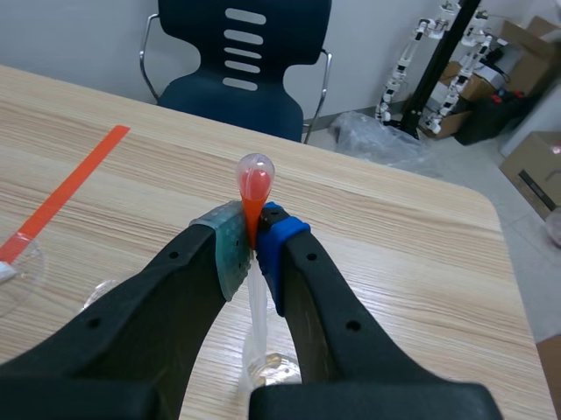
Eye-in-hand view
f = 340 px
1. Say the depth of the dropper at pixel (255, 179). Answer in inches.
4.3 in.
2. Say the depth of the spot at (83, 111). Answer in inches.
18.3 in.
3. Say the depth of the spot at (356, 339). Answer in inches.
2.4 in.
4. Say the depth of the spot at (465, 47). Answer in inches.
58.0 in.
5. Say the depth of the spot at (76, 97). Answer in inches.
18.9 in.
6. Say the depth of the spot at (510, 112). Answer in inches.
68.5 in.
7. Which object lies further away from the lens, the spot at (171, 260) or the spot at (479, 304)?
The spot at (479, 304).
